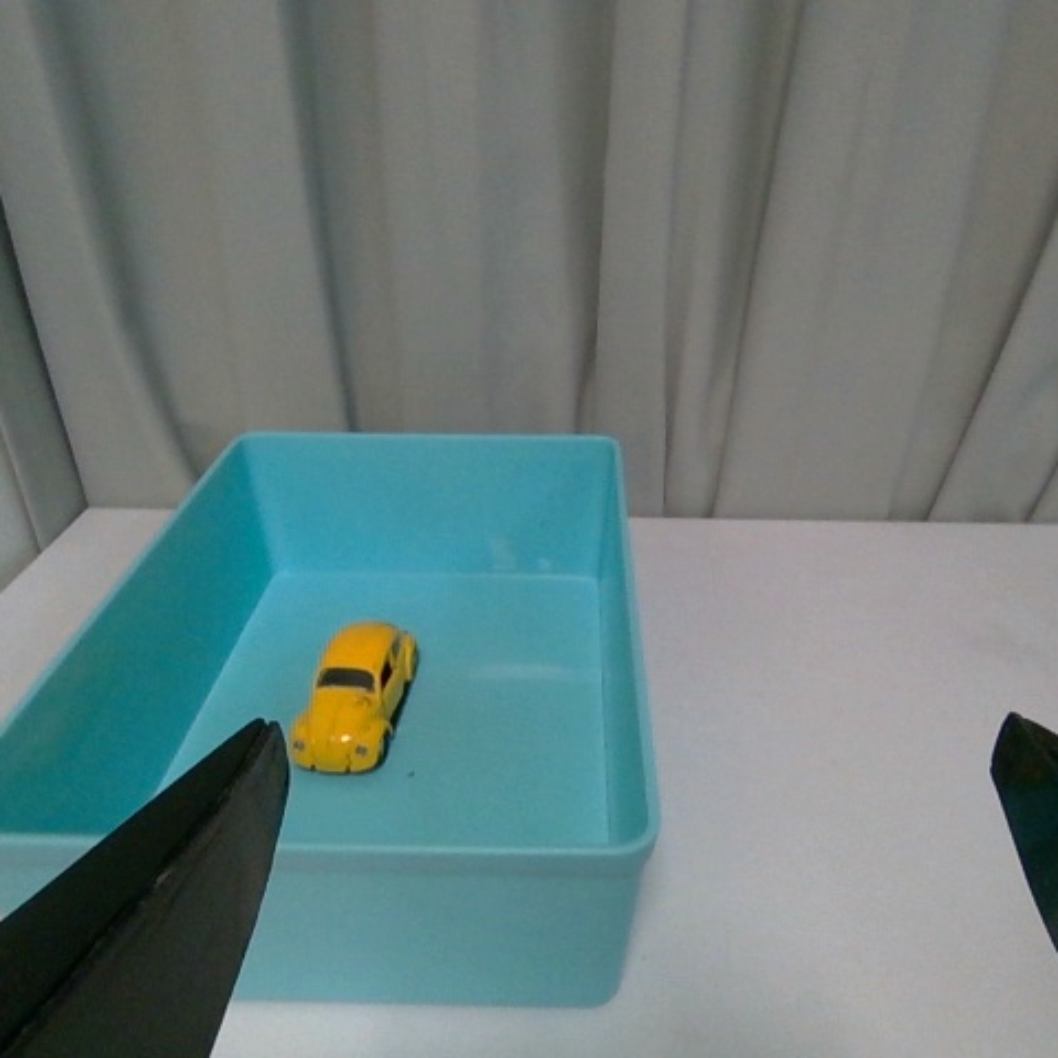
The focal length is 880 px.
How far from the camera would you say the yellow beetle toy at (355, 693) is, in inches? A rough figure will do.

17 inches

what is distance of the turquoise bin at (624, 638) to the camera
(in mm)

372 millimetres

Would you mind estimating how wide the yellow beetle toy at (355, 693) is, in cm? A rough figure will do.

4 centimetres

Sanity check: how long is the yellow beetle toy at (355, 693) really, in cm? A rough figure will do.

8 centimetres

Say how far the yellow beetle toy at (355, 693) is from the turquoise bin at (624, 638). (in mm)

137 millimetres

